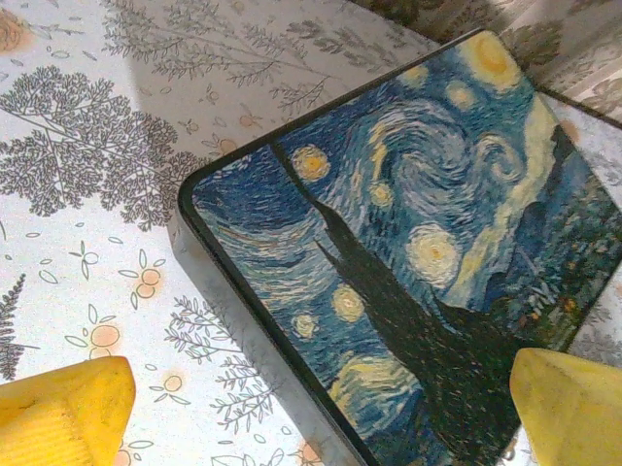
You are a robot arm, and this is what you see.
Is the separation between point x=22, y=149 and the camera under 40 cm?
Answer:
Yes
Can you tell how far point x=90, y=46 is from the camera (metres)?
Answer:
Approx. 0.232 m
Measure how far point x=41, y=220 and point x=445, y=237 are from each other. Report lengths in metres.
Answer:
Approx. 0.210 m
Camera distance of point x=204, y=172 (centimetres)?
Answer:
Approx. 15.1 cm
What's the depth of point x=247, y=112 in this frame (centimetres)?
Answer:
Approx. 26.2 cm
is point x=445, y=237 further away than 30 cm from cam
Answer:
No
